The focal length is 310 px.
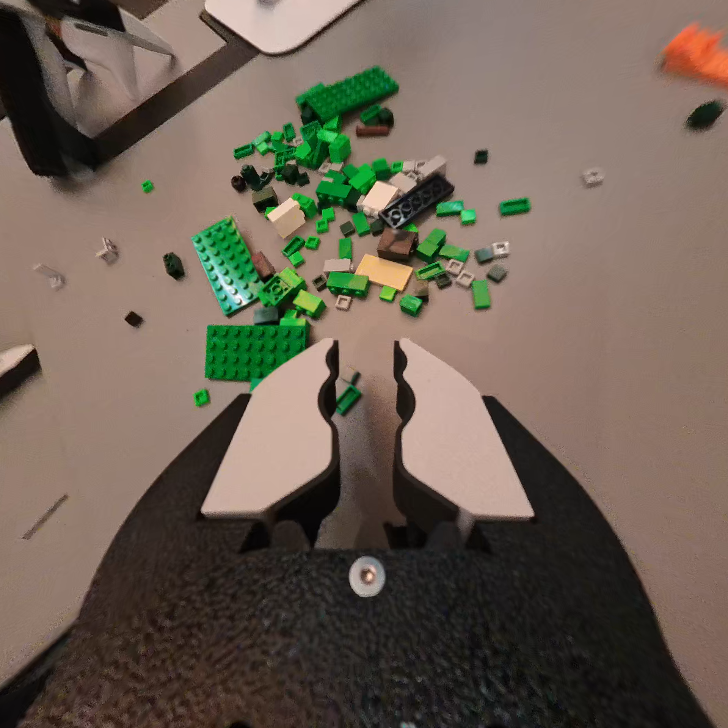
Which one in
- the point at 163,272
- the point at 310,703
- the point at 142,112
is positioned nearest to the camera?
the point at 310,703

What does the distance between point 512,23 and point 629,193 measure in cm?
17.4

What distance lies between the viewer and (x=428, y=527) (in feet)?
0.24

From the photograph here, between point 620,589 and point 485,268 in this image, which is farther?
point 485,268

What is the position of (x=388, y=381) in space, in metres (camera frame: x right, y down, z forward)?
(0.013, 0.009, 0.164)

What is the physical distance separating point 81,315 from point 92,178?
0.14m

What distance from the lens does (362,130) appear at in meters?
0.22

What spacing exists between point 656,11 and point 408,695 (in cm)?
37.1

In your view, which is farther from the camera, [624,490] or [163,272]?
[163,272]

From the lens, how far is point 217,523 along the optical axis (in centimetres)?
6.1

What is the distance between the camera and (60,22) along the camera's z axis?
24.3 centimetres

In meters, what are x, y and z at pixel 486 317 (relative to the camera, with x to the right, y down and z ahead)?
(0.066, -0.025, 0.164)

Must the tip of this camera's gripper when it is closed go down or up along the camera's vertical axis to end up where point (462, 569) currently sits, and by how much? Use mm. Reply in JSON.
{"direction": "down", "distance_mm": 43}

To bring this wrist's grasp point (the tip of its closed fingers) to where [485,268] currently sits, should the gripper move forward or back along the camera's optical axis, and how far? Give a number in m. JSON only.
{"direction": "forward", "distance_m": 0.029}

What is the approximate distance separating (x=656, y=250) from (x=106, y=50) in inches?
17.32

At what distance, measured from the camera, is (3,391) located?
0.829ft

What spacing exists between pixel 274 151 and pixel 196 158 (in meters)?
0.07

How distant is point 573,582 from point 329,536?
0.12 meters

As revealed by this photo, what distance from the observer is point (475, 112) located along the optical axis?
0.684 ft

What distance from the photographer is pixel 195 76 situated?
29.0cm

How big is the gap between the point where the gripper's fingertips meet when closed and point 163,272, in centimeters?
17.6

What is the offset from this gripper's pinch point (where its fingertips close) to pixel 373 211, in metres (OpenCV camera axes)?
(0.005, -0.087, 0.049)

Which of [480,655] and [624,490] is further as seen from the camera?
[624,490]

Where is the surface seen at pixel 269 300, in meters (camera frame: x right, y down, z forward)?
(-0.056, -0.037, 0.181)

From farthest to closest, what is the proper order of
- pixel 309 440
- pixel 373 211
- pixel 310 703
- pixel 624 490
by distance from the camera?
pixel 373 211 → pixel 624 490 → pixel 309 440 → pixel 310 703

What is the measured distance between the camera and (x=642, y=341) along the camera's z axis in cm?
14.5

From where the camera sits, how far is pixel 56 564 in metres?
0.20
